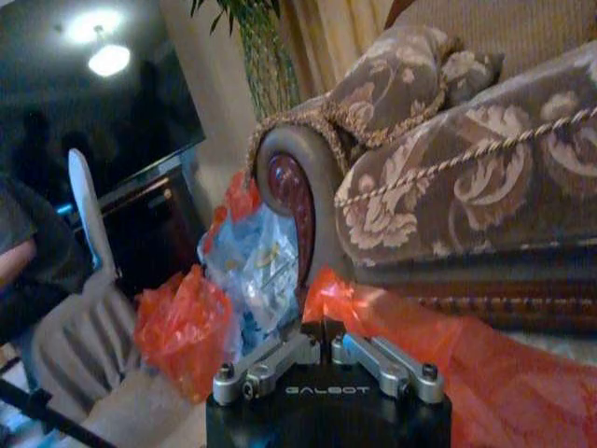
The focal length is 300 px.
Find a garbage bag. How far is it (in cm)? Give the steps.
Position in the image: (185, 329)
Edges: (154, 365), (225, 294)
Size in the image = sqrt((225 - 154)^2 + (365 - 294)^2) = 100 px
True size: about 36.2 cm
Depth = focal length * true size / size in the image = 300 * 36.2 / 100 = 108.6 cm
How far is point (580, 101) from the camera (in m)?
0.50
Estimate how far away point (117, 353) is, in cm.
153.8
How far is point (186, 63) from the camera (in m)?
2.29
